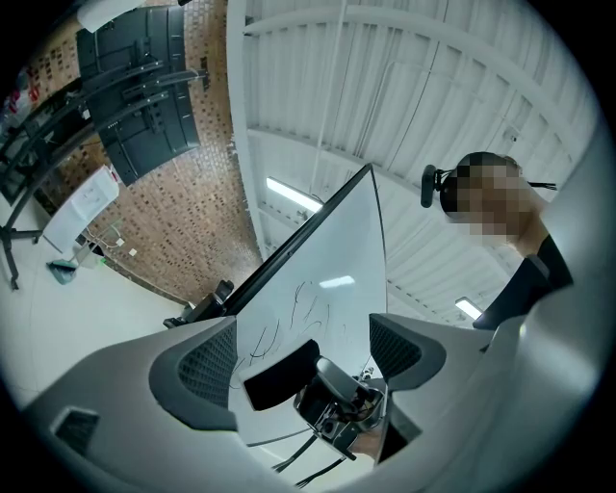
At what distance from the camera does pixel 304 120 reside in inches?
60.14

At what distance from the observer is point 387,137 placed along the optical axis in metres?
1.18

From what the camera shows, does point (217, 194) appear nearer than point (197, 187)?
No

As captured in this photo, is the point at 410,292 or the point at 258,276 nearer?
the point at 258,276

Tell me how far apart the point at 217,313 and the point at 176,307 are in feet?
11.79

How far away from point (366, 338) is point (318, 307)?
60.4 centimetres

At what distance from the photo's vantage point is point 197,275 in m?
2.54

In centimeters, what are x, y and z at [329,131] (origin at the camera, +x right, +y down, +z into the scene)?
(28.9, -135.0, 148.4)

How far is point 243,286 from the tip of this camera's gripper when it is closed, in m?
0.11

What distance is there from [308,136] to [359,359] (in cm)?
230.9

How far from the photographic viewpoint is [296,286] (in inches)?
9.59

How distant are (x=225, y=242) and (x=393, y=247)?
312.2cm

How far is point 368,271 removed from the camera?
0.51m

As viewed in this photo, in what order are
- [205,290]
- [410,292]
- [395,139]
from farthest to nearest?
[205,290], [410,292], [395,139]

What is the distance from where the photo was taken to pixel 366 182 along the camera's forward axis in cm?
43.6

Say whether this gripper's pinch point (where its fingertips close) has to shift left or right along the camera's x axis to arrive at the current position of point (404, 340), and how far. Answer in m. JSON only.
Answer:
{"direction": "right", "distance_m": 0.045}

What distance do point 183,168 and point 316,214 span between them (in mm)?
2173

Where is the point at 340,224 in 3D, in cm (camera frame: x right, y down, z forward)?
(8.0, -4.3, 33.0)

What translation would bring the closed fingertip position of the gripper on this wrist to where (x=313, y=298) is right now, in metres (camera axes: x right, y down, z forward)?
(0.007, 0.056, 0.170)

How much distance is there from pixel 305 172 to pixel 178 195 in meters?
1.85

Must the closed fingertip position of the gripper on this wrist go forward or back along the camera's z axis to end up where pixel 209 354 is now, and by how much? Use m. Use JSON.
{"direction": "back", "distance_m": 0.043}

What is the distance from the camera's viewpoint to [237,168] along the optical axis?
84.90 inches

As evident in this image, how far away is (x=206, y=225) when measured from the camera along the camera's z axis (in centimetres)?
221.9

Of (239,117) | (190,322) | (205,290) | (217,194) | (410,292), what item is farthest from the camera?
(205,290)

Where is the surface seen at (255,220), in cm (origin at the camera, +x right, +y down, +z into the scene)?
(-117.7, -55.1, 328.6)

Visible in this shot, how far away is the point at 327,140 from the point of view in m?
1.57
